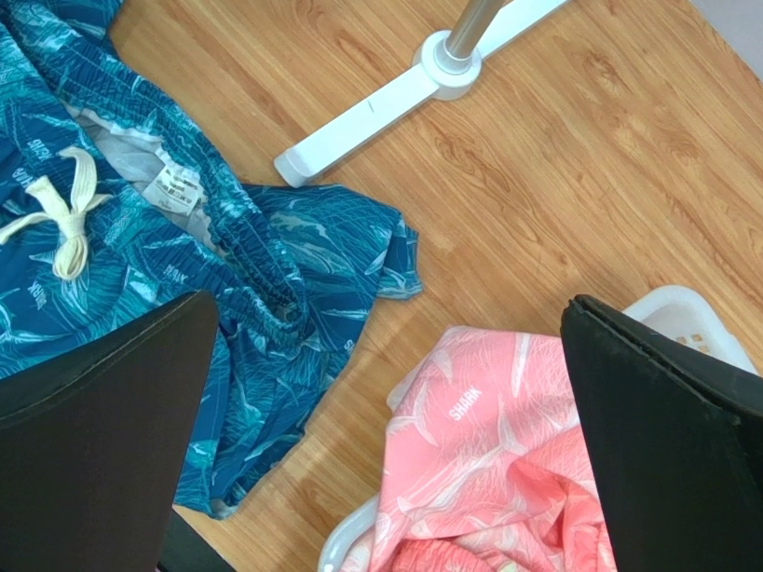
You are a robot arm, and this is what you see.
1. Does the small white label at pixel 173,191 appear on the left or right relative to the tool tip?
Left!
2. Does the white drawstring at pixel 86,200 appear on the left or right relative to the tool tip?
Left!
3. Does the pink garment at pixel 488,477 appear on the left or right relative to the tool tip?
Right!
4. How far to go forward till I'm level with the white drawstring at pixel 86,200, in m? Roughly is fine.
The white drawstring at pixel 86,200 is 0.19 m ahead.
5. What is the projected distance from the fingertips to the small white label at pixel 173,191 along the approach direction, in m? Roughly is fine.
Around 0.22 m to go.
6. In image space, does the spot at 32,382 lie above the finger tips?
No.
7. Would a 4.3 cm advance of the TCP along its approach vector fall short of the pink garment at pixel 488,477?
no
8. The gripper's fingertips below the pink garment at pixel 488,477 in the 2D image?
No.
